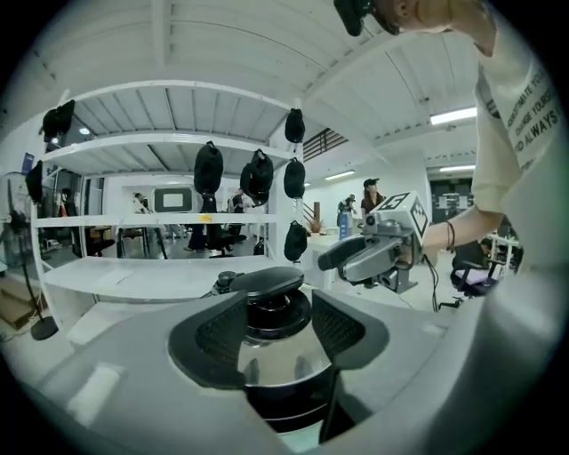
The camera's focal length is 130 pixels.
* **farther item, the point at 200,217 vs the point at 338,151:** The point at 338,151.
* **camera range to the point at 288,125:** 0.8 metres.
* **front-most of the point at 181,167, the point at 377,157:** The point at 181,167.
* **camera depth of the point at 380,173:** 3.4 metres.
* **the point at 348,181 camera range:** 4.3 metres.
